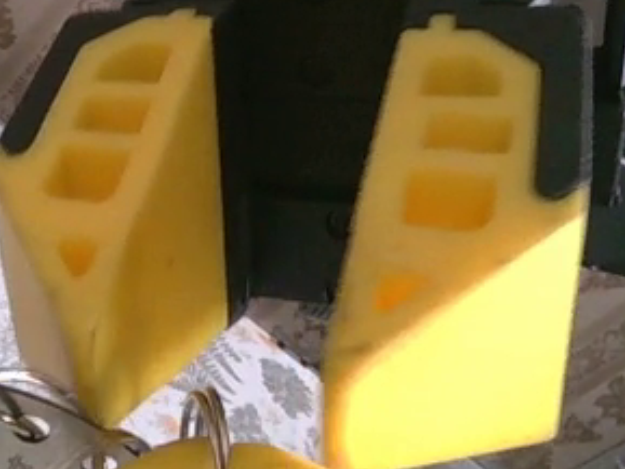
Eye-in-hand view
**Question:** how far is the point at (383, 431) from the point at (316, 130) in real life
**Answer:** 7.8cm

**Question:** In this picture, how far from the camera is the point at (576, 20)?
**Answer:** 12.2cm

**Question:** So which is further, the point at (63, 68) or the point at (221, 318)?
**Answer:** the point at (221, 318)

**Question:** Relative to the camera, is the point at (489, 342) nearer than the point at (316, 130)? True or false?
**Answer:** true

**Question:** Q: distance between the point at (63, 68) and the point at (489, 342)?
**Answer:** 7.5cm

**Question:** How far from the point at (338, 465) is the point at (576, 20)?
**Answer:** 7.2cm

